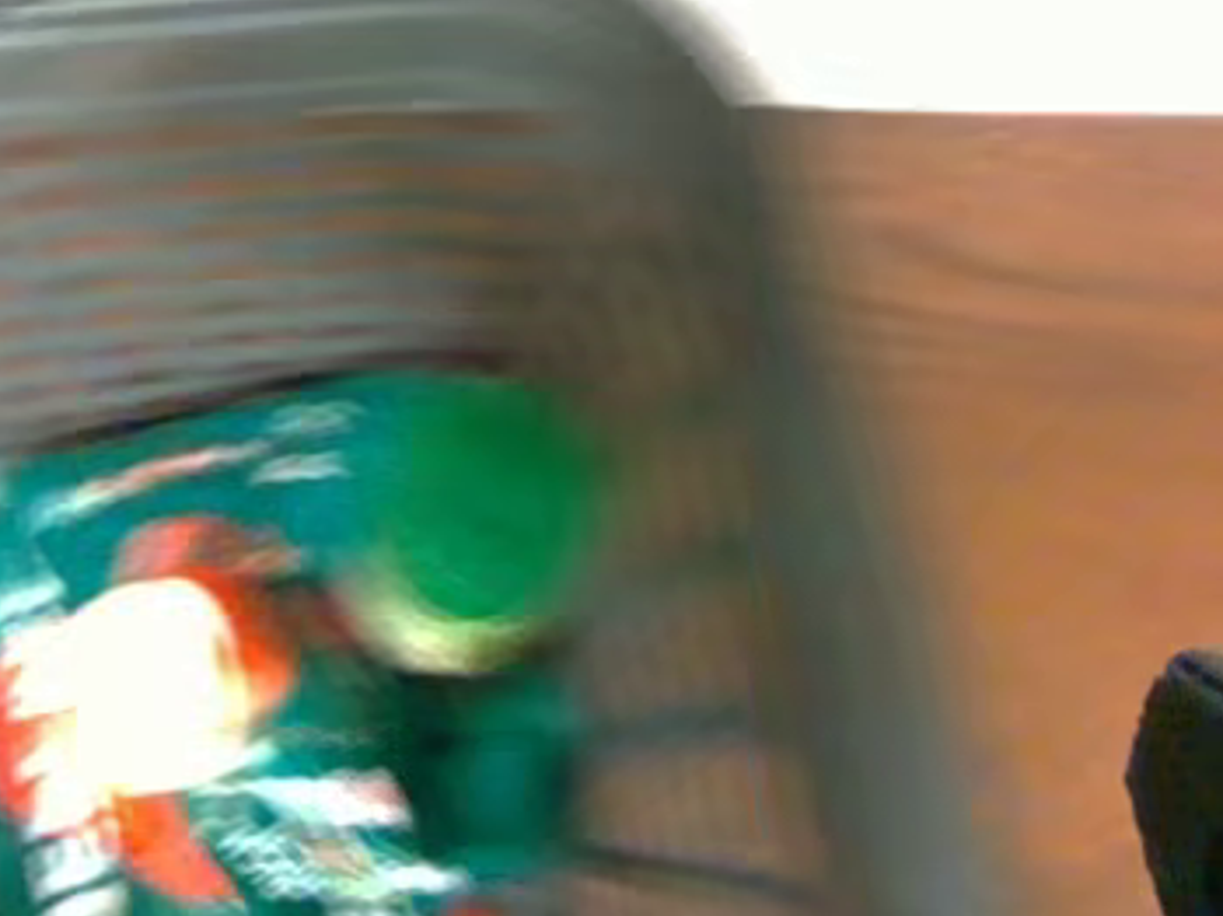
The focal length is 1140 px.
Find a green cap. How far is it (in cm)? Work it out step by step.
Position in the image: (490, 487)
Edge pixels: (456, 671), (504, 382)
Size in pixels = sqrt((504 - 456)**2 + (671 - 382)**2) = 293 px
Actual size ~ 8.5 cm
Distance from the camera = focal length * actual size / size in pixels = 1140 * 8.5 / 293 = 33.1 cm
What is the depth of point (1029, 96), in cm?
57.7
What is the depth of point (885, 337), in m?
0.534
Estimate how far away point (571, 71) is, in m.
0.250
